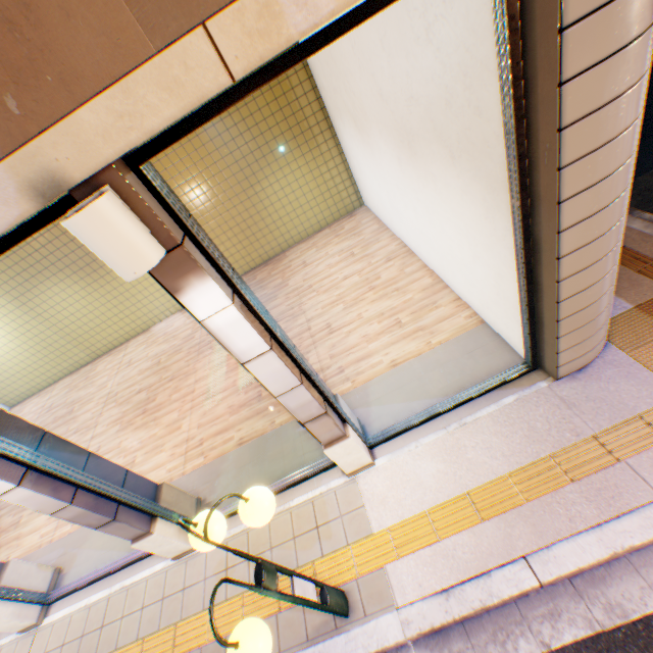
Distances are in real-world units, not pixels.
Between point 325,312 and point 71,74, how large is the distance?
230 inches

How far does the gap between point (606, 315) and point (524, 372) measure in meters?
1.11

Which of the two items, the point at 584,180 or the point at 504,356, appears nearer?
the point at 584,180

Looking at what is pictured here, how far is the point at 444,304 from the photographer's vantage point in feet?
19.2

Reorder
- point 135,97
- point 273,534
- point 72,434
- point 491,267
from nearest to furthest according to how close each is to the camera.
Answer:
point 135,97
point 491,267
point 273,534
point 72,434

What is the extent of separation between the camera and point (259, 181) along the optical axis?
8.91 metres

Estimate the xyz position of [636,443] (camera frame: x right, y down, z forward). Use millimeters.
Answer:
(3201, 1208, 3375)

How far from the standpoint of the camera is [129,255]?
1.75m

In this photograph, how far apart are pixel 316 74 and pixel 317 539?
29.4 ft

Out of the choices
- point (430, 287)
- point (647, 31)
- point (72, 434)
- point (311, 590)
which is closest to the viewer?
point (647, 31)

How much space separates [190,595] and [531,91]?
6.46 meters

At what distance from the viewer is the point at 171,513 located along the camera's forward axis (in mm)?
4590

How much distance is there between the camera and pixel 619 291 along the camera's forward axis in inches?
179

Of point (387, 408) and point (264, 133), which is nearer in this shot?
point (387, 408)

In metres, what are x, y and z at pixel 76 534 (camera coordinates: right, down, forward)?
(-4.62, 3.83, 6.02)

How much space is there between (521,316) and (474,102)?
7.54ft

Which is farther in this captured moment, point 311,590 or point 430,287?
point 430,287

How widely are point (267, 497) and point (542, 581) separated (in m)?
2.71

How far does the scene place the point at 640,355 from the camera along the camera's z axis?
12.8ft

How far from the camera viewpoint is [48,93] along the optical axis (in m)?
1.59

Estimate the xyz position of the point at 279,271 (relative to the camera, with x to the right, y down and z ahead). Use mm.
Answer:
(-1383, -1591, 9516)

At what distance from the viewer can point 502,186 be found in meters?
2.97

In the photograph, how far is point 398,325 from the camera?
5.98 meters
